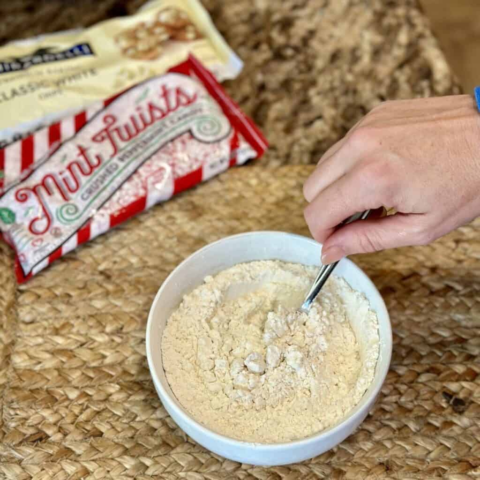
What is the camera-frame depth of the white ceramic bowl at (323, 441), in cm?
57.9
